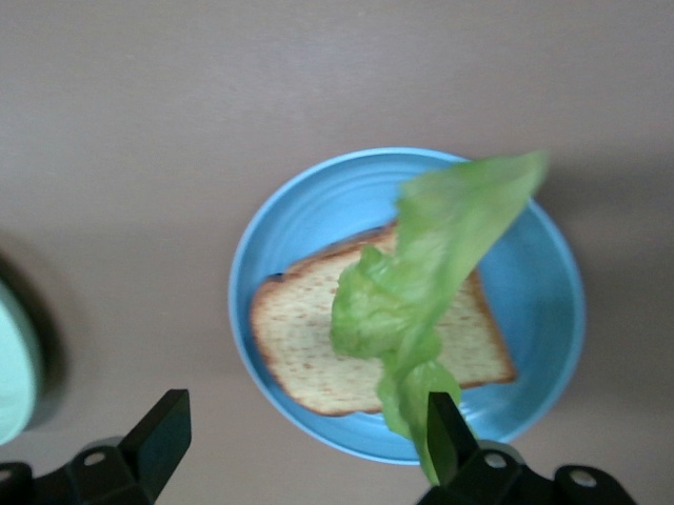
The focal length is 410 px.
Range to the surface at <398, 268> in cm?
Answer:
16.1
Let me know the depth of the surface at <282, 163>. Give it in cm.
Answer:
24.4
Give me the range from the camera to the surface at <117, 21>. Give it in cm.
Answer:
23.9
